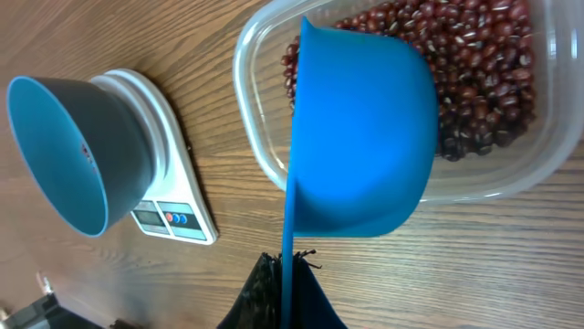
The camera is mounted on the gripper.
- the blue scoop at (359, 137) depth estimate: 10 cm
- more remote of the spot at (299, 288) and the spot at (200, 222): The spot at (200, 222)
- the spot at (261, 235) depth from viewpoint: 33 cm
